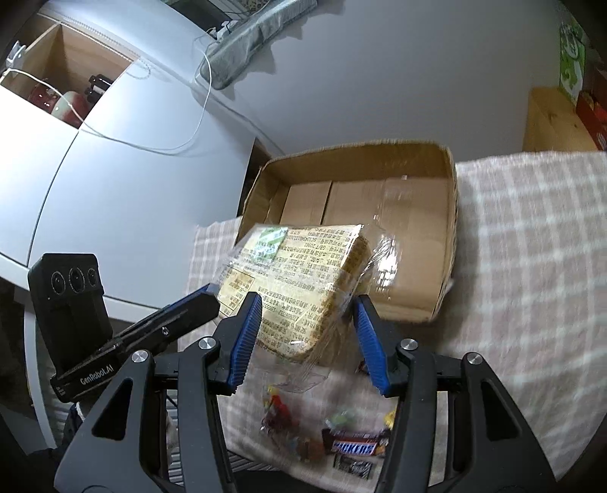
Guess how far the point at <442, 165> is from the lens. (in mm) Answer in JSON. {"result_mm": 206}
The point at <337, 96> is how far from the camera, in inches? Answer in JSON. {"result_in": 22.8}
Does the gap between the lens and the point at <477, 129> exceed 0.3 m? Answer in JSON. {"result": true}
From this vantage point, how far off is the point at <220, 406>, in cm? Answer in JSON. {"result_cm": 31.0}
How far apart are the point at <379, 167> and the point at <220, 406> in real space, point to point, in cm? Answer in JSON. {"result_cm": 44.3}
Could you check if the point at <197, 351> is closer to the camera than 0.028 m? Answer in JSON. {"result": false}
